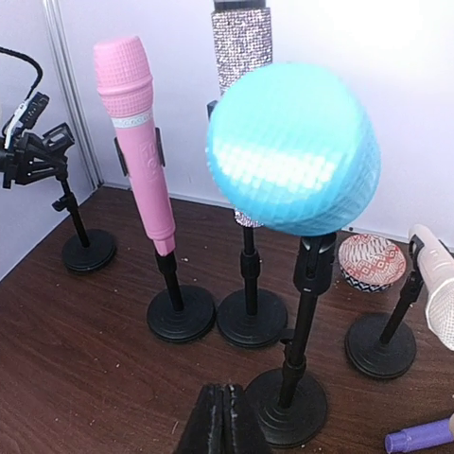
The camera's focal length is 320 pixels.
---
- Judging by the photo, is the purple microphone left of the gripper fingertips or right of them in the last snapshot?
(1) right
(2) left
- 1
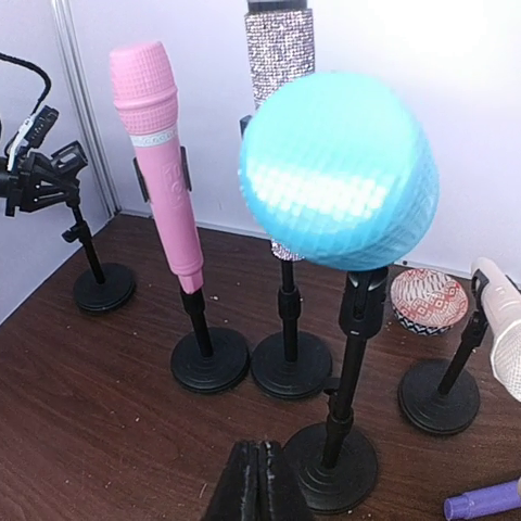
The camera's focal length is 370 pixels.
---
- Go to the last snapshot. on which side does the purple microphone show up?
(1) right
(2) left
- 1
